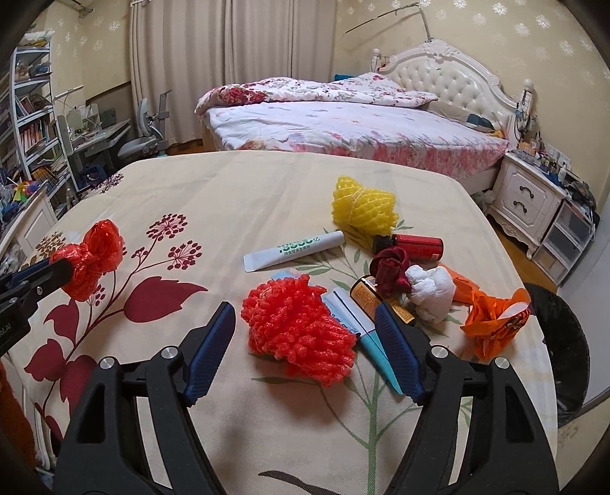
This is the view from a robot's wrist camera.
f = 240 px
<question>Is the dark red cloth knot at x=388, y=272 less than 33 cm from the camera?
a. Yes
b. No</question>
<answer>a. Yes</answer>
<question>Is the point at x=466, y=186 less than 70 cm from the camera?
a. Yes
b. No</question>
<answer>b. No</answer>
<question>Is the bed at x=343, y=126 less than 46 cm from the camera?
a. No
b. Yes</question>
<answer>a. No</answer>
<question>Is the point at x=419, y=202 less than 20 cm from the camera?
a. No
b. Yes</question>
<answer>a. No</answer>
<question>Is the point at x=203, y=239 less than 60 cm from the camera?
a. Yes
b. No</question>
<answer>a. Yes</answer>
